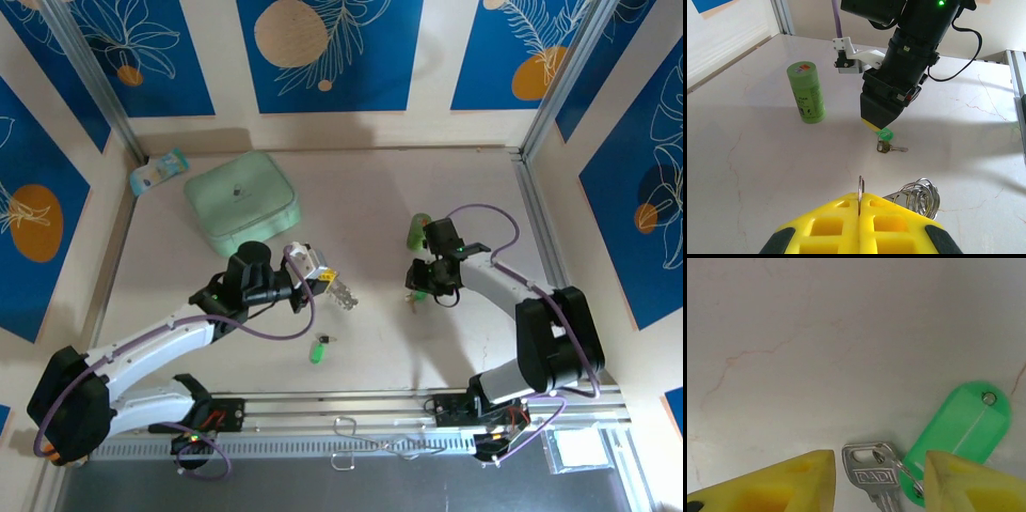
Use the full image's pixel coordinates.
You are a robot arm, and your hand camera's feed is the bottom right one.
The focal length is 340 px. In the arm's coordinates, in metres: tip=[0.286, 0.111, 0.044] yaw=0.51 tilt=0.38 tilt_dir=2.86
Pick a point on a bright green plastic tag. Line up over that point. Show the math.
Bright green plastic tag: at (964, 432)
Where the gripper would land: (903, 421)
Offset right in the image ≈ 0.022 m
Offset up in the image ≈ 0.002 m
Image right, in the arm's axes = (cos(yaw), sin(yaw)) = (cos(0.51), sin(0.51)) = (0.873, 0.488)
Image up, in the arm's axes = (-sin(yaw), cos(yaw)) = (-0.488, 0.873)
Move = offset right · image right + offset up · image up = 0.022 · (0.873, 0.488) + 0.002 · (-0.488, 0.873) = (0.018, 0.012) m
Target = tip + move = (0.286, 0.111) + (0.018, 0.012) = (0.304, 0.123) m
Length of the move = √(0.018² + 0.012²) = 0.022 m
Lined up before the move (within 0.02 m)? 0.022 ≥ 0.02, so no
